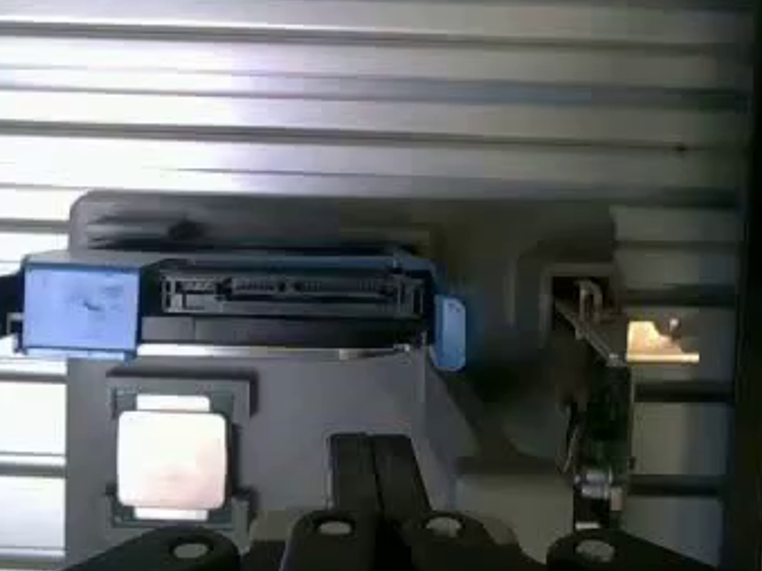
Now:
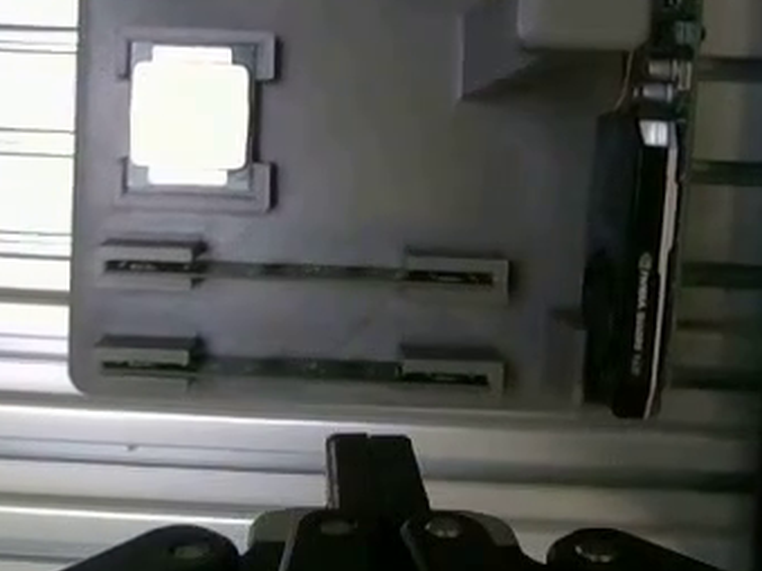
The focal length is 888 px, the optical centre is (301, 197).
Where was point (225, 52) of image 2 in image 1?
[203, 401]
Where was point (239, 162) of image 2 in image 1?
[218, 502]
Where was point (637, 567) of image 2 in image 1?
on the gripper
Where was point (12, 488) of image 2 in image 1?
out of view
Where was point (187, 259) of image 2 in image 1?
out of view
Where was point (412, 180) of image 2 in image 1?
hidden
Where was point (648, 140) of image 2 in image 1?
hidden
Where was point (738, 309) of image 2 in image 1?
out of view
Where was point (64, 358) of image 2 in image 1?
out of view
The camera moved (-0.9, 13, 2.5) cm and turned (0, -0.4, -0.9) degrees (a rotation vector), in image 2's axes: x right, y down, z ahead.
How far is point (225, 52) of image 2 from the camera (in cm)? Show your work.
Match in image 1: (203, 401)
Lens distortion: small
Without the rotation = (203, 401) rotated by (0, 0.4, 0.9) degrees = (206, 399)
Disparity in y = 399 − 52 = 347 px
Pixels from centre = 399 − 197 = 202 px
Depth = (focal length × move down − pixels from centre × move ahead) ÷ disparity = (888 × 13 − 202 × 2.5) ÷ 347 = (11544 − 505) ÷ 347 = 11039 ÷ 347 = 31.8 cm
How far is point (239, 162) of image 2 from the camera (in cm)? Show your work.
Match in image 1: (218, 502)
Lens distortion: small
Without the rotation = (218, 502) rotated by (0, 0.4, 0.9) degrees = (219, 501)
Disparity in y = 501 − 162 = 339 px
Pixels from centre = 501 − 197 = 304 px
Depth = (focal length × move down − pixels from centre × move ahead) ÷ disparity = (888 × 13 − 304 × 2.5) ÷ 339 = (11544 − 760) ÷ 339 = 10784 ÷ 339 = 31.8 cm
